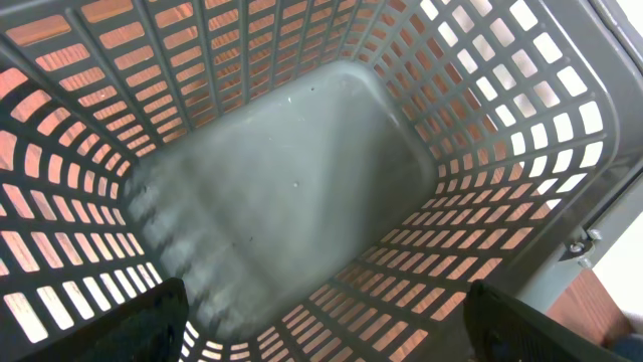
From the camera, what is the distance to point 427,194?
1.315 feet

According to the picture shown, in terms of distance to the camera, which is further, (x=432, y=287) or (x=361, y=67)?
(x=361, y=67)

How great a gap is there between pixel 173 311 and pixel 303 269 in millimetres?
270

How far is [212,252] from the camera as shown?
0.33 m

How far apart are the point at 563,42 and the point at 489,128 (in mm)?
101

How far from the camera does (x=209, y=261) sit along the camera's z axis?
0.33 m

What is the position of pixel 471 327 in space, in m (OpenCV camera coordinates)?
(0.042, 0.041, 0.091)

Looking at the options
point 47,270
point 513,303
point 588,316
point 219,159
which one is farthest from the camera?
point 588,316

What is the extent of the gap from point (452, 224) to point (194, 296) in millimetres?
259

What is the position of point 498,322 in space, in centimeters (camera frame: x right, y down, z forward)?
(4.2, 3.4, 7.8)

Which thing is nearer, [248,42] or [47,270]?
[47,270]

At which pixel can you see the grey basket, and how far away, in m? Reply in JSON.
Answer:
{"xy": [300, 172], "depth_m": 0.370}

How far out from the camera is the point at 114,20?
0.18 m

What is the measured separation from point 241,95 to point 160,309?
286mm

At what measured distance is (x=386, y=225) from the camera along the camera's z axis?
1.248 feet

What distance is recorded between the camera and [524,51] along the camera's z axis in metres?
0.26

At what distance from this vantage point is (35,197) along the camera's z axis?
0.679ft

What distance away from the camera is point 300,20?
0.28m
